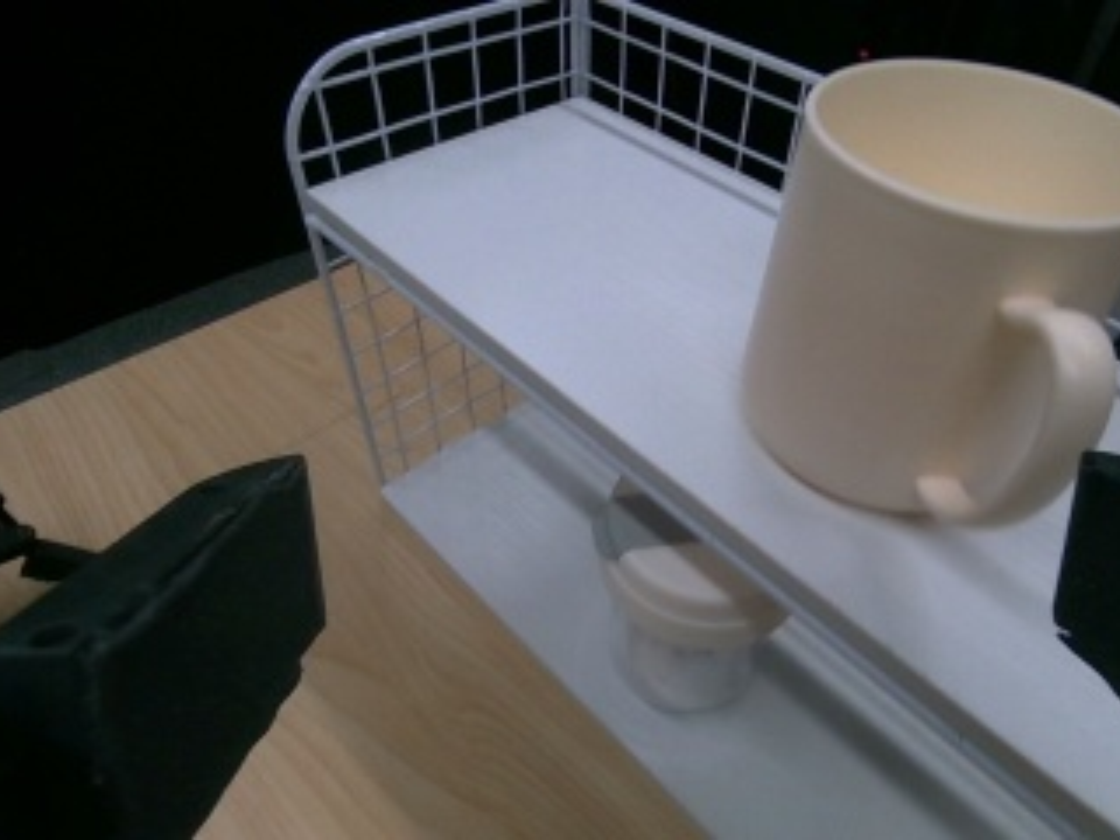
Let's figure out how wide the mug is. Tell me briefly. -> Maybe 7.8cm.
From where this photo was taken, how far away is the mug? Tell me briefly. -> About 21.2cm from the camera.
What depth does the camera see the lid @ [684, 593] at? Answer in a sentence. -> The lid @ [684, 593] sits about 26.7cm away.
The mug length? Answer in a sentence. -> It comes to about 12.2cm.
